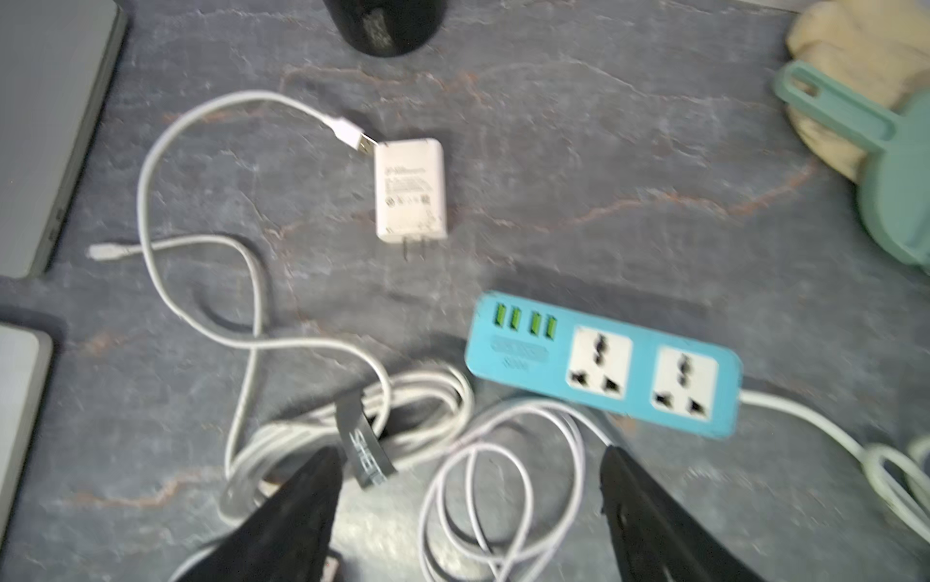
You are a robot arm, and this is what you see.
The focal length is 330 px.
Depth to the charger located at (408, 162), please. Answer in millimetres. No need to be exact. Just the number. 219
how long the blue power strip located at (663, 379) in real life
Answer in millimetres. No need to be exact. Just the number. 157
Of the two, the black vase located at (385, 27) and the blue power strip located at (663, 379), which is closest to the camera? blue power strip
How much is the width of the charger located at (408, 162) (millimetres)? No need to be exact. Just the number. 47
